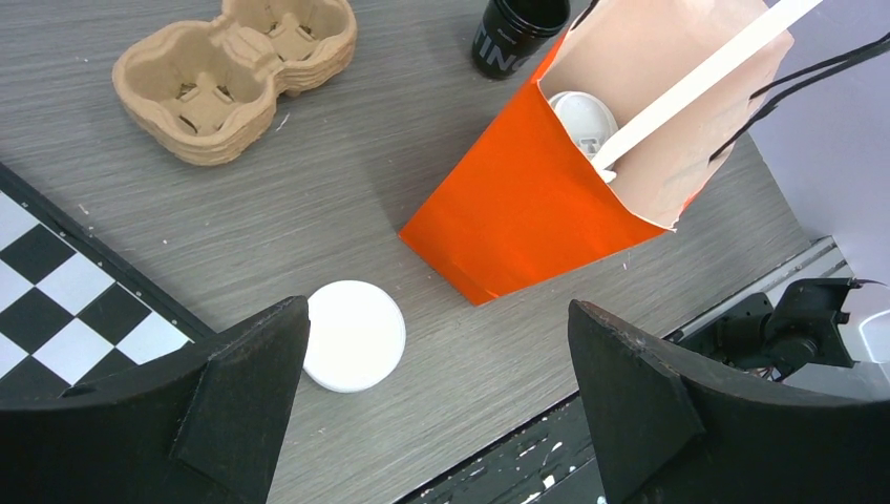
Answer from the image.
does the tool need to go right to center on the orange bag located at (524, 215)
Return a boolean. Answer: true
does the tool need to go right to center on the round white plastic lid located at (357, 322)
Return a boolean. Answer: false
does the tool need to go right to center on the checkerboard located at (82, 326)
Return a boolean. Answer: false
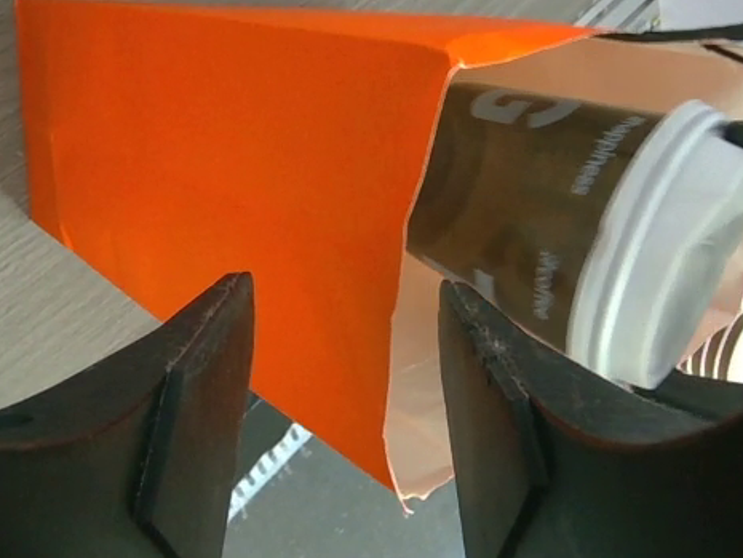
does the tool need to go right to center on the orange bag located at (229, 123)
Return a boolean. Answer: false
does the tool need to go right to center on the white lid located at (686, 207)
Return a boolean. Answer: true
